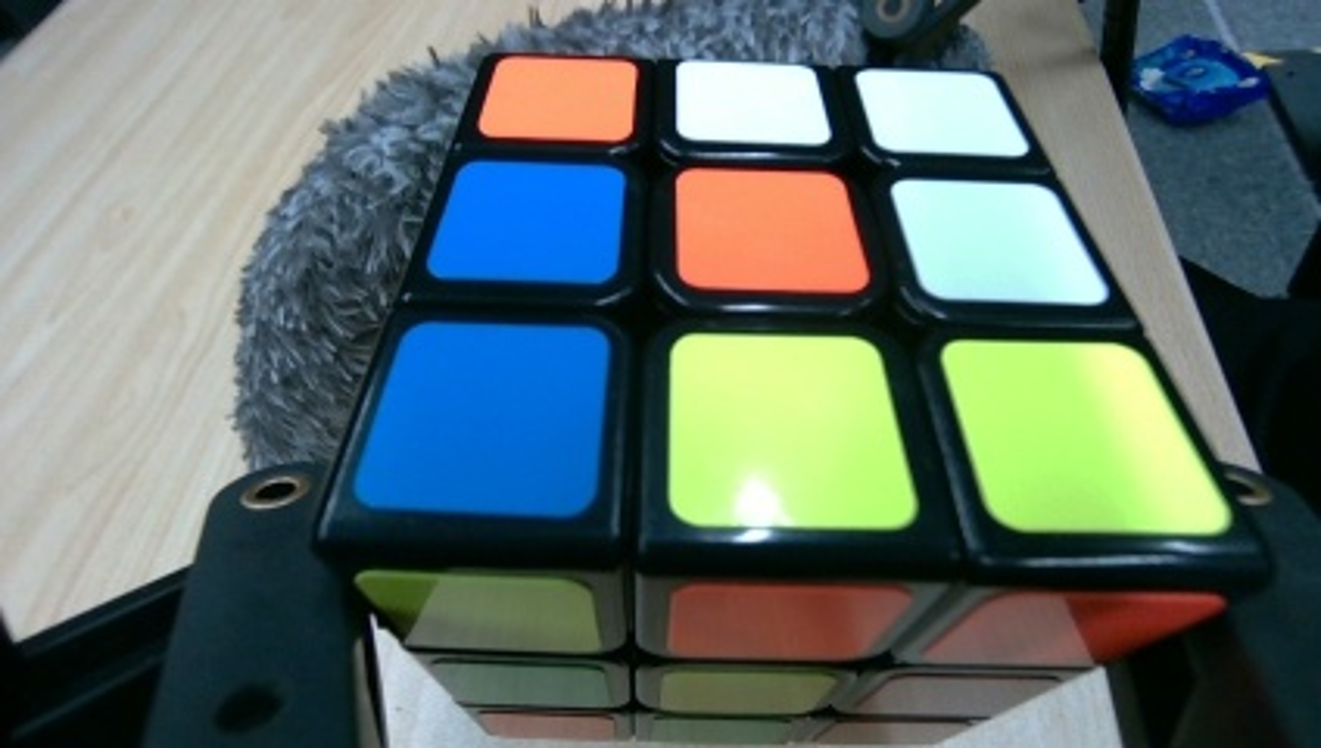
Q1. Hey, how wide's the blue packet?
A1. 6.6 inches

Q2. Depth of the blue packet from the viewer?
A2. 43.1 inches

